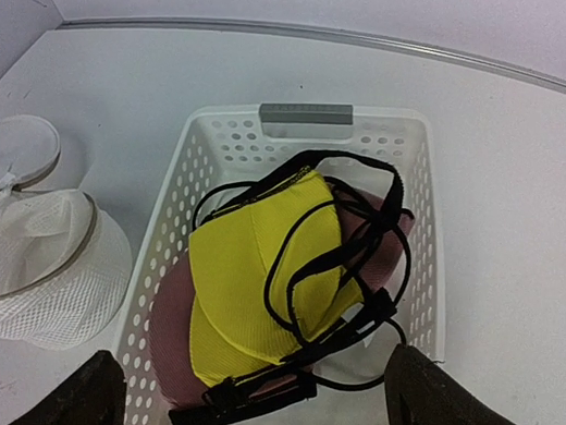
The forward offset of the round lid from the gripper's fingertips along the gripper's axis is 273 mm.
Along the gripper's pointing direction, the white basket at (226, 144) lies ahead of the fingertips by 270 mm.
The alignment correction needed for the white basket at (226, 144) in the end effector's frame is 27 mm to the left and 33 mm down.
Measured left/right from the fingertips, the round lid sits 265 mm to the left.
